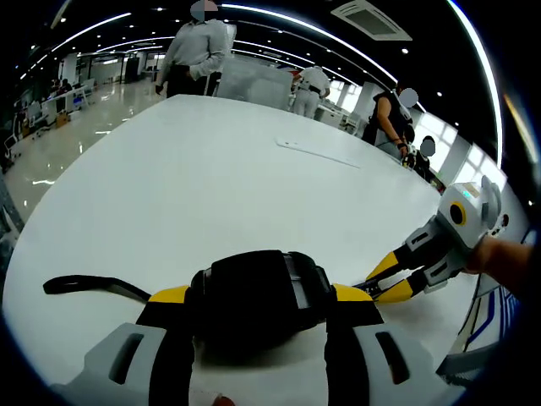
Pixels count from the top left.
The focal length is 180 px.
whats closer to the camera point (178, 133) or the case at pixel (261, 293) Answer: case at pixel (261, 293)
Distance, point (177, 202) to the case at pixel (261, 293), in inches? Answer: 7.1
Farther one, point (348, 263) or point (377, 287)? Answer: point (348, 263)
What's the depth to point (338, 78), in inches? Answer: 198.5
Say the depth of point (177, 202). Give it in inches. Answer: 8.2
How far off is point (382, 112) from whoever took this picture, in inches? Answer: 42.2
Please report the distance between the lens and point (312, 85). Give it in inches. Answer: 82.3
